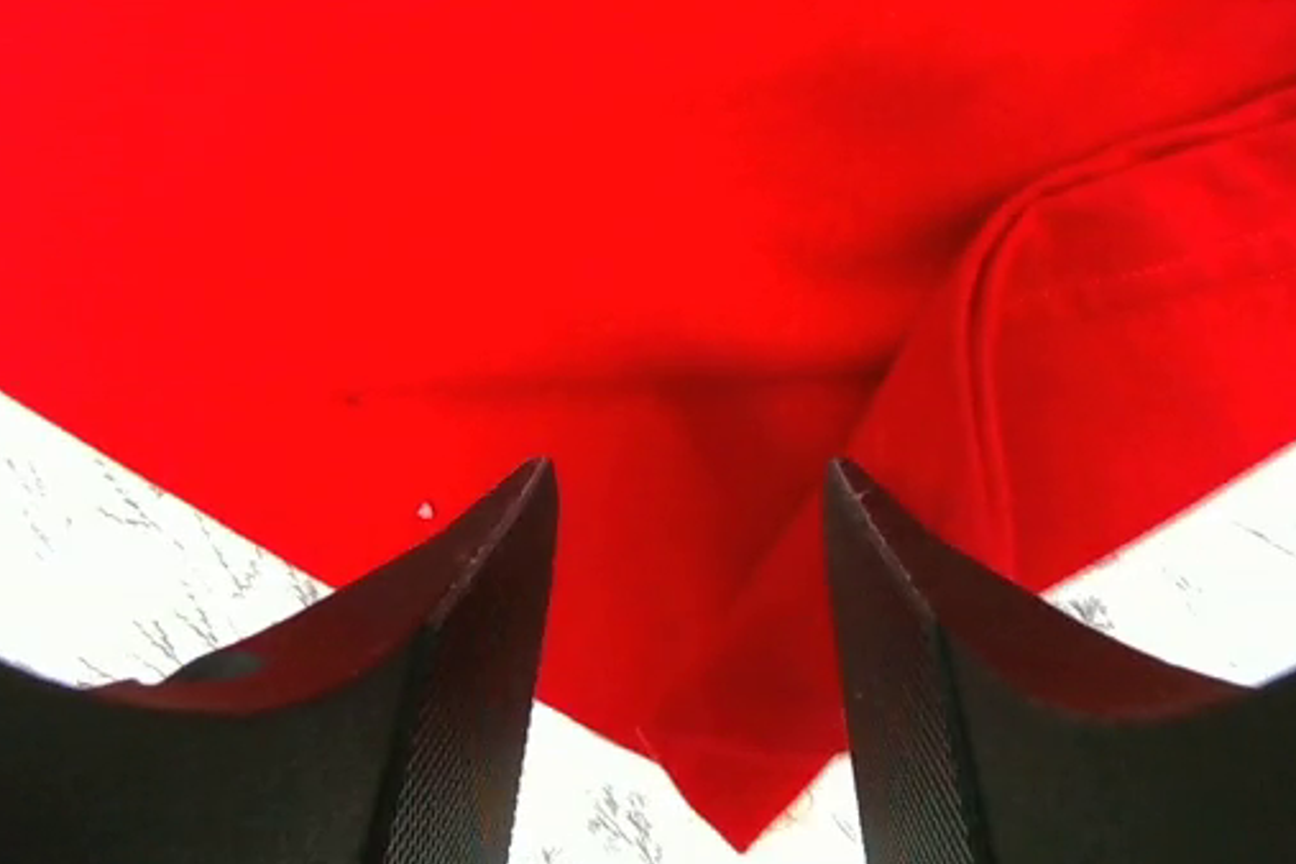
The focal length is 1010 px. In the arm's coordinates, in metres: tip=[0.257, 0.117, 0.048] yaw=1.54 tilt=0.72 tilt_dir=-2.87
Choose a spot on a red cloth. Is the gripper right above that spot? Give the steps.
Red cloth: pixel (993, 111)
Going straight down, the gripper lands at: (738, 420)
Gap right in the picture ≈ 0.041 m
Gap up in the picture ≈ 0.054 m
Picture right, in the arm's axes = (cos(yaw), sin(yaw)) = (cos(1.54), sin(1.54)) = (0.031, 1.000)
Picture up, in the arm's axes = (-sin(yaw), cos(yaw)) = (-1.000, 0.031)
Move = gap right × picture right + gap up × picture up = 0.041 × (0.031, 1.000) + 0.054 × (-1.000, 0.031) = (-0.053, 0.043) m
Goal = tip + move = (0.257, 0.117) + (-0.053, 0.043) = (0.204, 0.160) m
Length of the move = √((-0.053)² + 0.043²) = 0.068 m
Lined up (within 0.02 m)? 0.068 ≥ 0.02, so no
